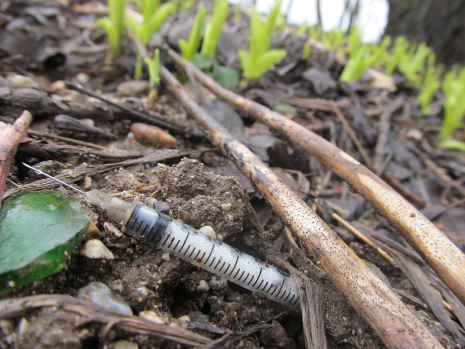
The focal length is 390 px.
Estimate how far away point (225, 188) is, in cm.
8.7
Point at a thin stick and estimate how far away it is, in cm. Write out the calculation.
Location: (128, 110)
Edge pixels: (66, 84), (185, 132)
Size in the image = sqrt((185 - 66)^2 + (132 - 84)^2) = 128 px
Real size: about 3.7 cm
Depth = focal length * real size / size in the image = 390 * 3.7 / 128 = 11.3 cm
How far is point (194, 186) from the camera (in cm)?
8.6
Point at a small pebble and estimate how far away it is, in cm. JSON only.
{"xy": [105, 298], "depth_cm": 6.5}
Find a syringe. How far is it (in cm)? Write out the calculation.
Location: (194, 246)
Edge pixels: (22, 163), (298, 296)
Size in the image = sqrt((298 - 22)^2 + (296 - 163)^2) = 306 px
Real size: about 5.9 cm
Depth = focal length * real size / size in the image = 390 * 5.9 / 306 = 7.5 cm
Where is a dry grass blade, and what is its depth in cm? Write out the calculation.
Location: (99, 170)
Edge pixels: (4, 193), (203, 150)
Size in the image = sqrt((203 - 4)^2 + (193 - 150)^2) = 204 px
Real size: about 4.6 cm
Depth = focal length * real size / size in the image = 390 * 4.6 / 204 = 8.8 cm
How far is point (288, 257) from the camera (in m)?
0.086
